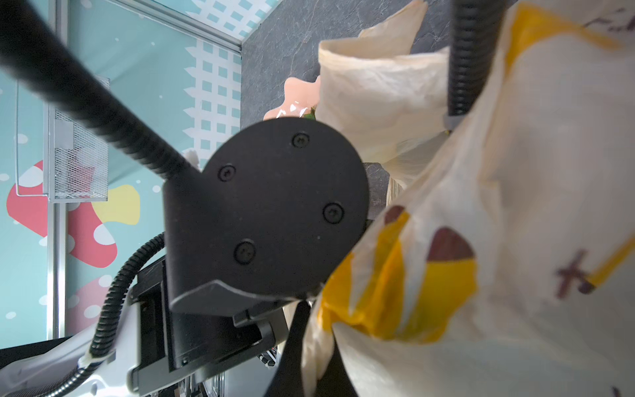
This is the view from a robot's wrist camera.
- Does the spot at [173, 265] lie farther from the camera than the spot at [224, 333]?
A: Yes B: No
- B: No
- Please tell me the depth of the spot at [50, 326] as seen from the camera.
A: 73.1 inches B: 38.7 inches C: 20.5 inches
- C: 20.5 inches
- Taking depth into account, what's the distance between the spot at [196, 372] and the spot at [288, 180]?
A: 5.0 inches B: 2.6 inches C: 1.3 inches D: 9.8 inches
- A: 5.0 inches
- Kindly provide the distance between the spot at [240, 188] and the spot at [278, 14].
A: 24.6 inches B: 41.6 inches C: 14.6 inches
- A: 24.6 inches
- What depth would a depth sensor at the camera report for the spot at [278, 14]?
A: 21.7 inches B: 44.0 inches
- A: 21.7 inches
- For this image, determine the depth of the spot at [196, 372].
A: 5.1 inches B: 10.9 inches
- A: 5.1 inches
- What's the distance to the spot at [240, 188] from the camera position?
A: 6.3 inches B: 3.1 inches
- B: 3.1 inches
- What's the length of the vector from the spot at [224, 333] to the spot at [50, 326]?
A: 13.8 inches B: 28.4 inches
- B: 28.4 inches
